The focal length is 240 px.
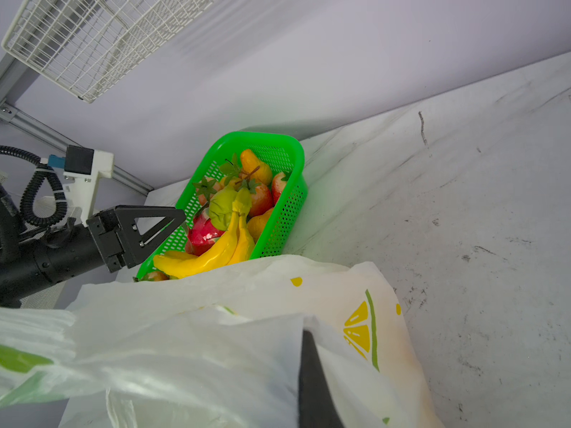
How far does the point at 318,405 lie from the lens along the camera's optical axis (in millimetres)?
61

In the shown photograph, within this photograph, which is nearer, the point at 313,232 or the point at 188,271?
the point at 188,271

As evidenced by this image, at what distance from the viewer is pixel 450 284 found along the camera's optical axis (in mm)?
293

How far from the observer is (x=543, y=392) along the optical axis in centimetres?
22.3

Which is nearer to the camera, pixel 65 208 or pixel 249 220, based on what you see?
pixel 65 208

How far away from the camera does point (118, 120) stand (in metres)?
0.59

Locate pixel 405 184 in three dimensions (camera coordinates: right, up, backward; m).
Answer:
(0.190, 0.043, -0.372)

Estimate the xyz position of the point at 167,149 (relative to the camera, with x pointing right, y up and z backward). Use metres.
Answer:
(-0.321, 0.165, -0.665)

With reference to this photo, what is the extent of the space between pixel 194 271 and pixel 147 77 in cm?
37.8

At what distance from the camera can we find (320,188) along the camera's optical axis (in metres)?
0.46

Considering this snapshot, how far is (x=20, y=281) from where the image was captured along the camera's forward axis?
0.26 metres

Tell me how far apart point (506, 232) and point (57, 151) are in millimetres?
986

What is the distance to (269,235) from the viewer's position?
1.182ft

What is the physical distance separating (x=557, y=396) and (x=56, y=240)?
20.88 inches

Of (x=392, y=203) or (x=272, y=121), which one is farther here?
(x=272, y=121)

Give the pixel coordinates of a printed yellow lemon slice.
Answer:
[359, 330]

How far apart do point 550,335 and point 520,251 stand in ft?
0.27

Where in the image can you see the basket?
(288, 207)

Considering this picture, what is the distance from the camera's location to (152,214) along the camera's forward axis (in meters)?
0.31
